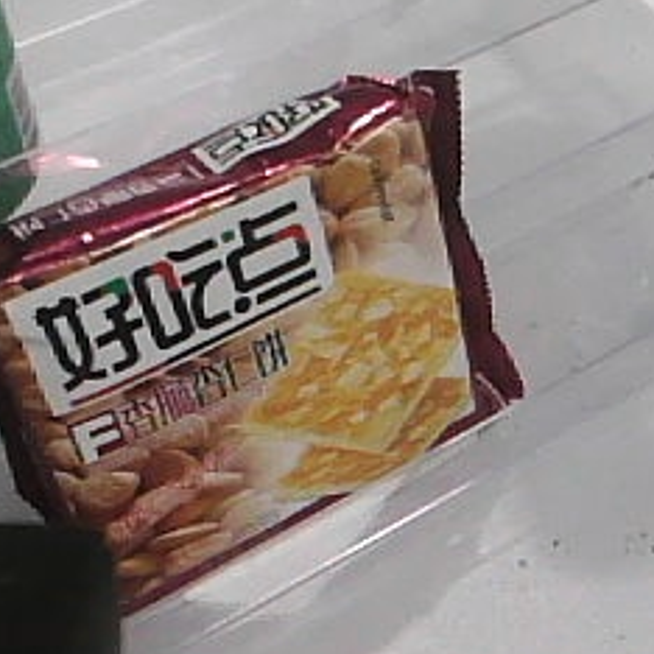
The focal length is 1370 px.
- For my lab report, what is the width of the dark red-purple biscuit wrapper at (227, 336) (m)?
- The width across the dark red-purple biscuit wrapper at (227, 336) works out to 0.134 m.
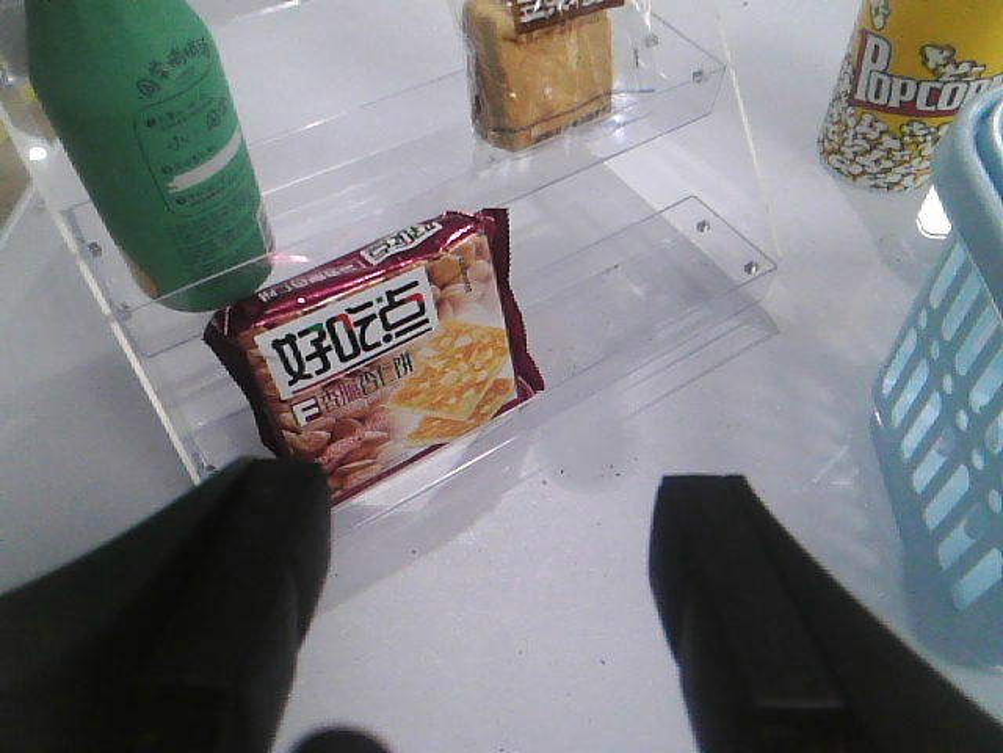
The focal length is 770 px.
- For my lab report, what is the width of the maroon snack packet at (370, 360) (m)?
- The width across the maroon snack packet at (370, 360) works out to 0.133 m.
